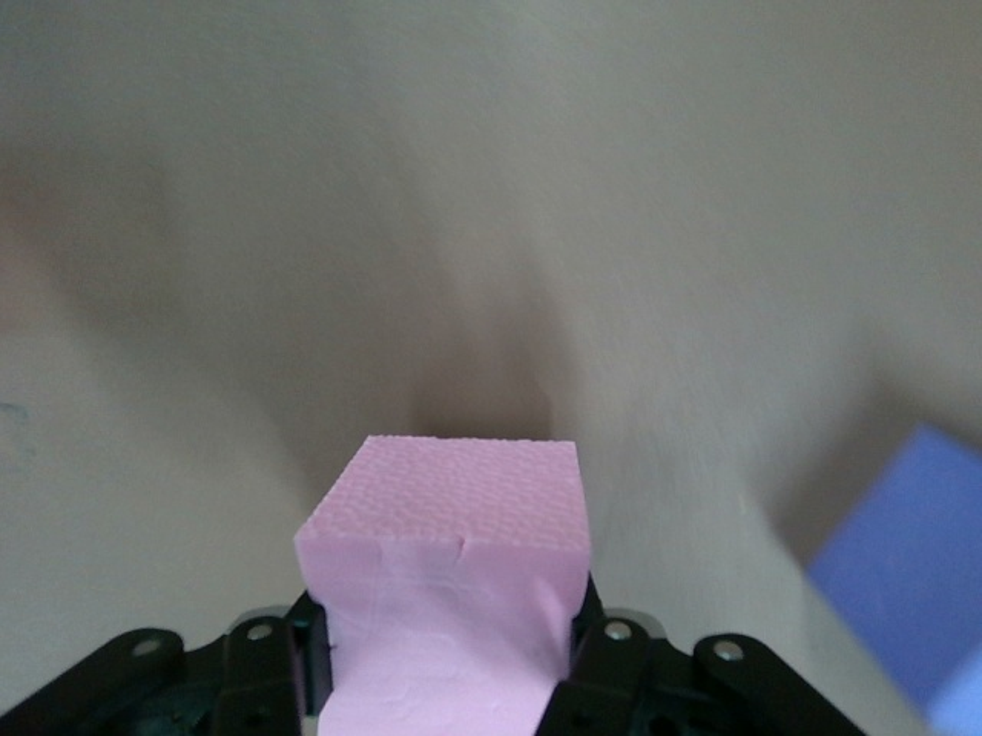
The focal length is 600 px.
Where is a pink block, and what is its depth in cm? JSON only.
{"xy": [445, 548], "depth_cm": 12.1}
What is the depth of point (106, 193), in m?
0.171
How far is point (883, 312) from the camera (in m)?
0.172
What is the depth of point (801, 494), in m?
0.187
